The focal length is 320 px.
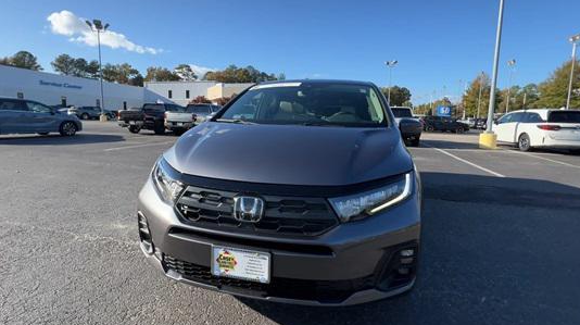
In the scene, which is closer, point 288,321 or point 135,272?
point 288,321

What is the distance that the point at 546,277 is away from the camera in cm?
263

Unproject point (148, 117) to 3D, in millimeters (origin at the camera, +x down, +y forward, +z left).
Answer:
(-2189, 15907, 6922)

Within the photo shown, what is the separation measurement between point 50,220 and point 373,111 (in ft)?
12.3

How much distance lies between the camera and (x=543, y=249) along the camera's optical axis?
124 inches

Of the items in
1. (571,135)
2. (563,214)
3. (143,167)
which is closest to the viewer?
(563,214)

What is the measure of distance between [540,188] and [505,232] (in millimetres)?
2863

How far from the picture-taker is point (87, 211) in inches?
161

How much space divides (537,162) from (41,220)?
11.0 meters

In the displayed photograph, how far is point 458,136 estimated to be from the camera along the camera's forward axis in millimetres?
22337

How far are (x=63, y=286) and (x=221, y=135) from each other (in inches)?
62.7

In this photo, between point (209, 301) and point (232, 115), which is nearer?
point (209, 301)

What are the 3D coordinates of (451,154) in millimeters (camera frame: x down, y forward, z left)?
(-250, 10348, -5183)

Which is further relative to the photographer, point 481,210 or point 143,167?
point 143,167

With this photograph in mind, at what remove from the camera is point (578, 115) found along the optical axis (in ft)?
35.0

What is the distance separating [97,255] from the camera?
290 centimetres

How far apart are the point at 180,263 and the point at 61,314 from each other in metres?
0.94

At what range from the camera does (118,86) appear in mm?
57405

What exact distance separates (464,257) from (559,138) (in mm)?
10948

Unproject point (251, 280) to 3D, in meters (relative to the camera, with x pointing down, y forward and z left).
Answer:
(0.61, 1.70, 0.20)

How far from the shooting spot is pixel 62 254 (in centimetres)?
291

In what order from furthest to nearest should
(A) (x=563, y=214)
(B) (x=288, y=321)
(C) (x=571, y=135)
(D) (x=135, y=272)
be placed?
1. (C) (x=571, y=135)
2. (A) (x=563, y=214)
3. (D) (x=135, y=272)
4. (B) (x=288, y=321)

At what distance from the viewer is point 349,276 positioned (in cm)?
164
